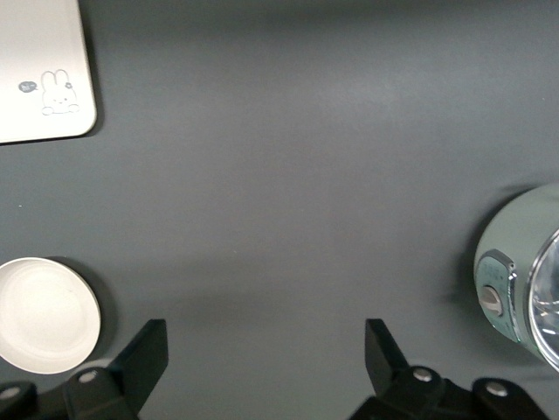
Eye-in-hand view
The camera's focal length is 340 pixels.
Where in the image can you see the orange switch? no orange switch visible
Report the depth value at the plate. about 563 millimeters
